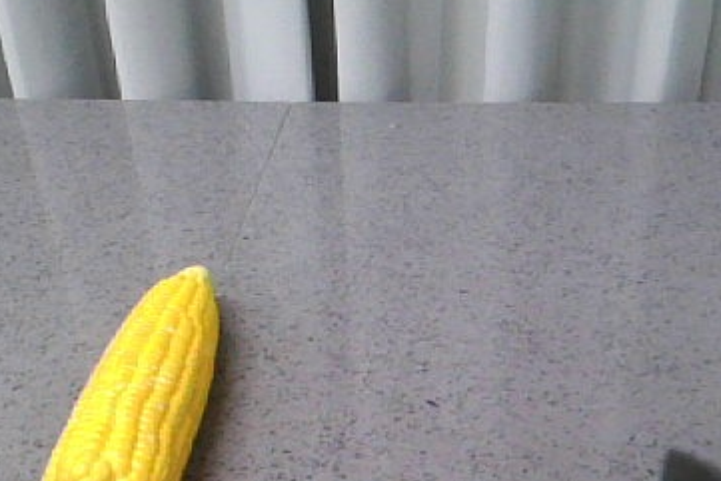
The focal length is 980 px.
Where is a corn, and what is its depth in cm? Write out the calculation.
Pixel: (120, 454)
Edge pixels: (91, 379), (194, 431)
Apparent size = sqrt((194 - 91)**2 + (431 - 379)**2) = 115 px
True size ~ 4.6 cm
Depth = focal length * true size / apparent size = 980 * 4.6 / 115 = 39.2 cm
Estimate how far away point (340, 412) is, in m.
0.446
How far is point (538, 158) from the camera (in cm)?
66.0
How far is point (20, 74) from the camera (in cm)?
76.9
